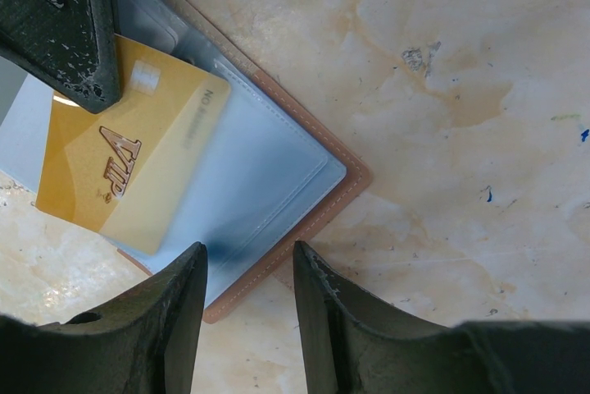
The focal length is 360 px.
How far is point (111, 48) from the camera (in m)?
0.103
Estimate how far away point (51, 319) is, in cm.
19.2
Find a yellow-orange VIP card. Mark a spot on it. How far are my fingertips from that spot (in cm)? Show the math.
Where the fingertips would meet: at (249, 248), depth ≈ 14.9 cm
Yellow-orange VIP card: at (122, 155), depth ≈ 13.2 cm
Forward = object depth - fingertip depth = 13.2 - 14.9 = -1.7 cm
Right of the fingertips ≈ -4.7 cm
Down from the fingertips ≈ -3.7 cm
Total distance = sqrt(forward^2 + right^2 + down^2) = sqrt((-1.7)^2 + (-4.7)^2 + (-3.7)^2) = 6.2 cm
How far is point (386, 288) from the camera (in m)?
0.153
